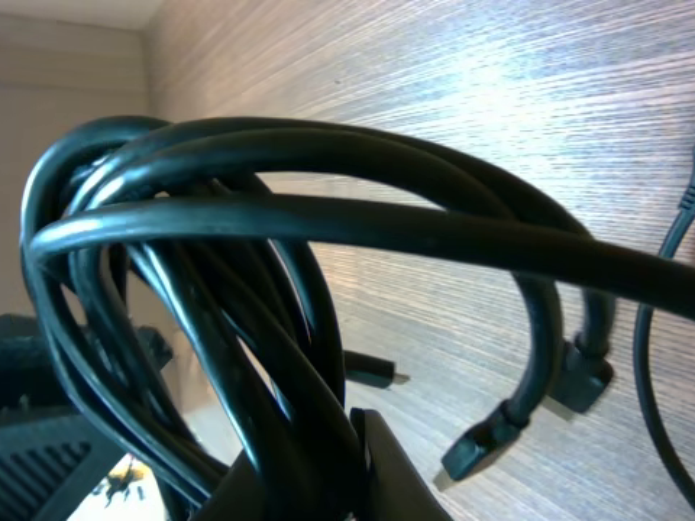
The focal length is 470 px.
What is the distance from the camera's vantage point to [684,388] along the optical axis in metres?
0.21

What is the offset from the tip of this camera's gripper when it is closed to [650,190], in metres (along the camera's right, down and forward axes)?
(0.137, -0.065, 0.114)

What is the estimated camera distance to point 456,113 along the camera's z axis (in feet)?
0.95

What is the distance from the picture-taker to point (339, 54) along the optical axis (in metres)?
0.38

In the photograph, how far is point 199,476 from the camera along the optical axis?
0.09m

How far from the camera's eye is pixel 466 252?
5.6cm

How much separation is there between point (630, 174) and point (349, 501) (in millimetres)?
204

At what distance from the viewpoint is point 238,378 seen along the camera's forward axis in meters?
0.07

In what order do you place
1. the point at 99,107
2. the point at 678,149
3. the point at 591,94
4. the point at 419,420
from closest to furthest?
the point at 678,149
the point at 591,94
the point at 419,420
the point at 99,107

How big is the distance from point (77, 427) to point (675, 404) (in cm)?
23.8

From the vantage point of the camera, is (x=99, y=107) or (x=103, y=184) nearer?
(x=103, y=184)

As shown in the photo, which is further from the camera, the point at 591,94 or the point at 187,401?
the point at 187,401

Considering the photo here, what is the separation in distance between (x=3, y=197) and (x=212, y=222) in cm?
92.6

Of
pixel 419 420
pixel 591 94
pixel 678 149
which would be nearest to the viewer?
pixel 678 149

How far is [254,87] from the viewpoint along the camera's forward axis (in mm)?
510

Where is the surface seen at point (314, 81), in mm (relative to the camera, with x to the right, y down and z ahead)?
(-29, -157, 412)

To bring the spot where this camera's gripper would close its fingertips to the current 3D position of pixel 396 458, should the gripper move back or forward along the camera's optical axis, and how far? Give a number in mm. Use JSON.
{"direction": "back", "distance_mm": 23}

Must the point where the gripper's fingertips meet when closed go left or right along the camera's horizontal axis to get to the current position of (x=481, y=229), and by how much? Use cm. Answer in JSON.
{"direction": "right", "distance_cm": 2.0}

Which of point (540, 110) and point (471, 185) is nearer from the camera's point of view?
point (471, 185)

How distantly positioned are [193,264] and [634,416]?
23.6 centimetres

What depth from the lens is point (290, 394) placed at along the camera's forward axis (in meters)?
0.07

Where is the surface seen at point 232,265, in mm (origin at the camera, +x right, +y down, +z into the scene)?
(-19, 1, 75)

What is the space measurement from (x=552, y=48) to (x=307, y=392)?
0.23 m

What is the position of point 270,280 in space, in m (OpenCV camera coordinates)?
(-0.013, 0.003, 0.079)

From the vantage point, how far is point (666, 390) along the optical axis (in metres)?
0.21

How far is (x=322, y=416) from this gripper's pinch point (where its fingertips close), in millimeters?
23

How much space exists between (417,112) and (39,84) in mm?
772
